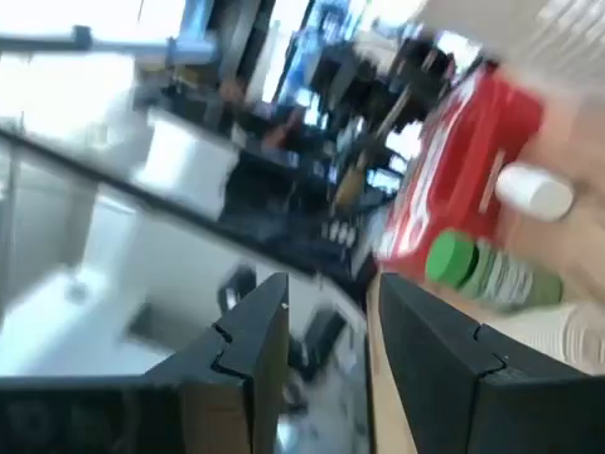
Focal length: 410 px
fingertip distance (the small white plastic cylinder at (531,189)): 31 cm
